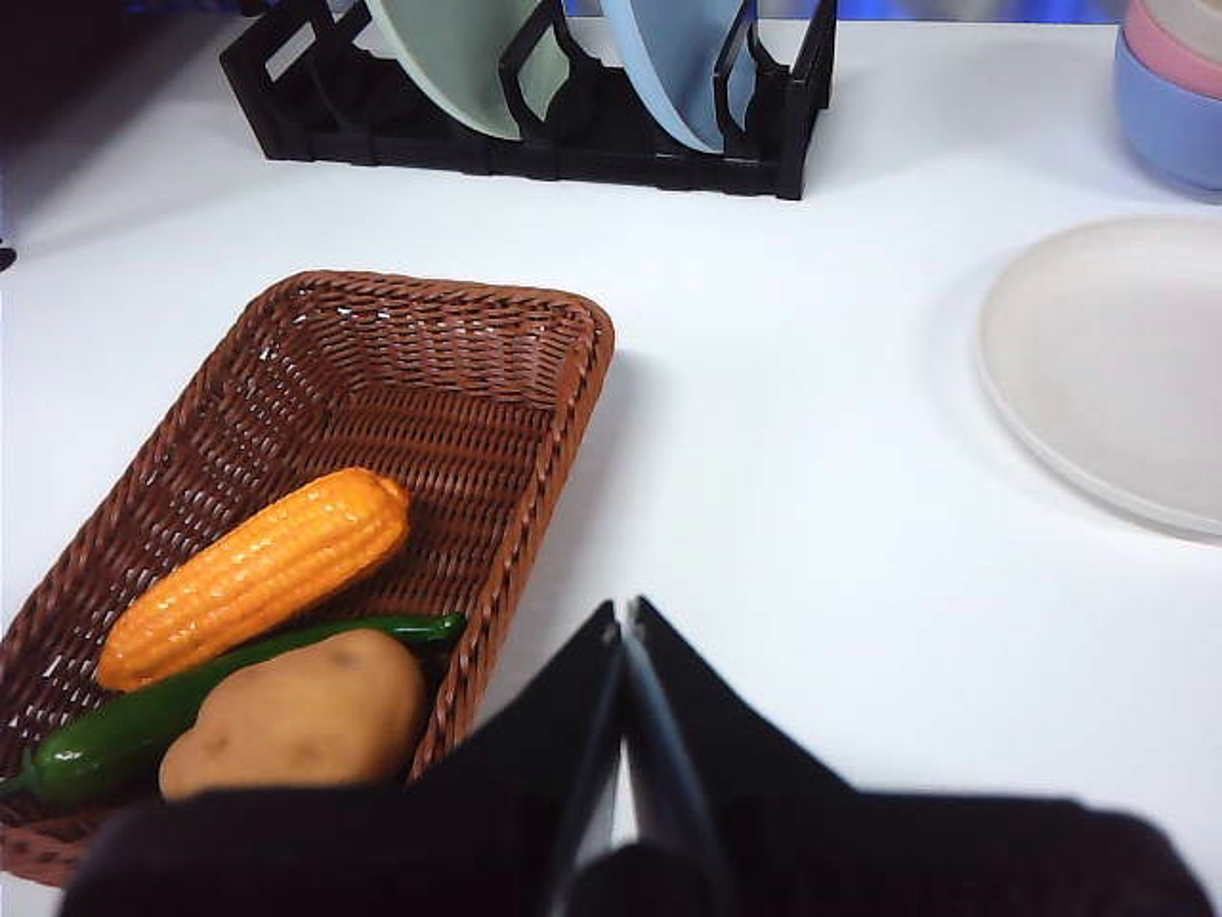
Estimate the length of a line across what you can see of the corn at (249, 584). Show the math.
Real size ≈ 4.3 cm
Edge pixels: (222, 537), (274, 626)
Size in pixels = √((274 − 222)² + (626 − 537)²) = 103 px
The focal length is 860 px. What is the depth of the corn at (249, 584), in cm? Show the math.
Distance from the camera = focal length × real size / size in pixels = 860 × 4.3 / 103 = 35.9 cm
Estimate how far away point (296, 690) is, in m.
0.293
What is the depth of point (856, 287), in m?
0.495
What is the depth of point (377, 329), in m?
0.453
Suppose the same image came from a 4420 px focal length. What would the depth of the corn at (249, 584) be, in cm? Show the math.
Distance from the camera = focal length × real size / size in pixels = 4420 × 4.3 / 103 = 184.5 cm
